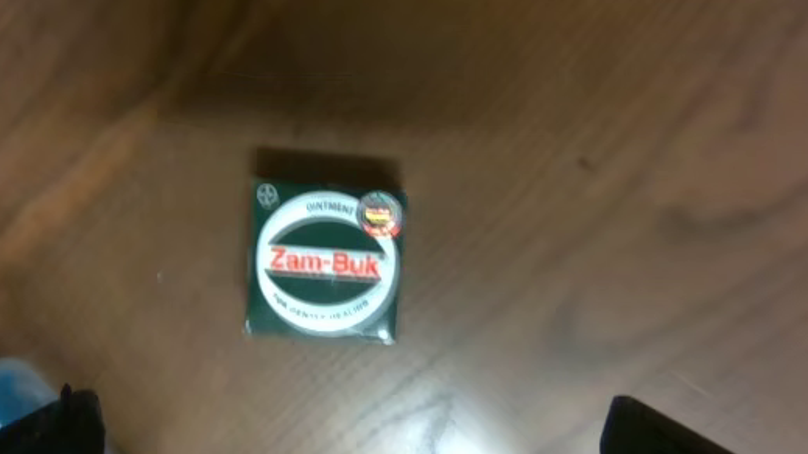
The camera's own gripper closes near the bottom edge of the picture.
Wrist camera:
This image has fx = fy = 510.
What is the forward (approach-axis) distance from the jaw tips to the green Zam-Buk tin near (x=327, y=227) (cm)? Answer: Still 11.4cm.
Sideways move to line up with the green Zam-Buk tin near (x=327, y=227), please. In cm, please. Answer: 1.0cm to the left.
